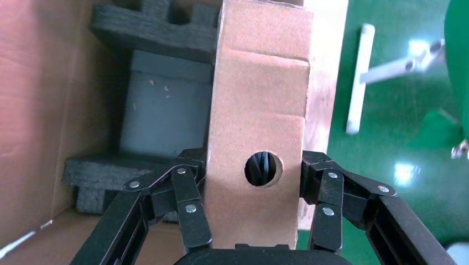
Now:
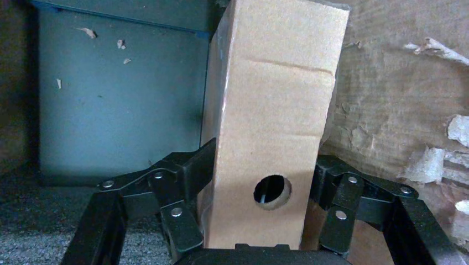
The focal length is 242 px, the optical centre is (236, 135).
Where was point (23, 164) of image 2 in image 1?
[111, 146]
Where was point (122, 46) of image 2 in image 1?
[167, 89]
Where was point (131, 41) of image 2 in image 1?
[171, 87]
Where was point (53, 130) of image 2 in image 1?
[128, 129]
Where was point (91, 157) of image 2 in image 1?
[144, 145]
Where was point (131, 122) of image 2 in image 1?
[167, 128]
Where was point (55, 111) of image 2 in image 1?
[130, 120]
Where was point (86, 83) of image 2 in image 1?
[147, 107]
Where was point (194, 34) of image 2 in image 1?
[204, 84]
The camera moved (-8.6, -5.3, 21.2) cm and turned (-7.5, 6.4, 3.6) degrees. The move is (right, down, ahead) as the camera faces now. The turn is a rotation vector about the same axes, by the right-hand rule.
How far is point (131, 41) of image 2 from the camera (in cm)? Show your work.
Match in image 1: (171, 87)
Lens distortion: small
With the camera's turn undone = (171, 87) rotated by (7.5, -6.4, -3.6) degrees = (134, 56)
Disparity in y = 56 − 41 = 15 px
Pixels from centre = 56 − 135 = -79 px
Depth = (focal length × move down − pixels from centre × move ahead) ÷ disparity = (242 × (-5.3) − (-79) × 21.2) ÷ 15 = (-1282.6 − (-1674.8)) ÷ 15 = 392.2 ÷ 15 = 26.1 cm
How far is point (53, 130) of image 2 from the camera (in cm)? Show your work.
Match in image 1: (128, 129)
Lens distortion: small
With the camera's turn undone = (128, 129) rotated by (7.5, -6.4, -3.6) degrees = (91, 104)
Disparity in x = 91 − 53 = 38 px
Pixels from centre = 91 − 236 = -145 px
Depth = (focal length × move right − pixels from centre × move ahead) ÷ disparity = (242 × (-8.6) − (-145) × 21.2) ÷ 38 = (-2081.2 − (-3074)) ÷ 38 = 992.8 ÷ 38 = 26.1 cm
